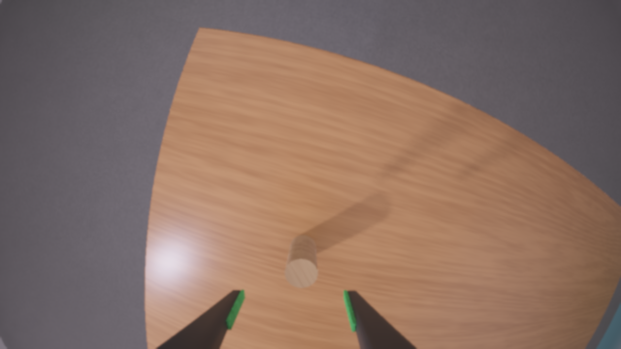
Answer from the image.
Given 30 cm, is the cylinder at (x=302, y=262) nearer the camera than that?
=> Yes
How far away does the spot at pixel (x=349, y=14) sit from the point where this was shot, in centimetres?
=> 91.6
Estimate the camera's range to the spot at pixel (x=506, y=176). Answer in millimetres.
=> 231
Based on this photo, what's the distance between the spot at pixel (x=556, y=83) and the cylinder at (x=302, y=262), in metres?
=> 1.778
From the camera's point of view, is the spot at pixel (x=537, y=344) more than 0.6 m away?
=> No
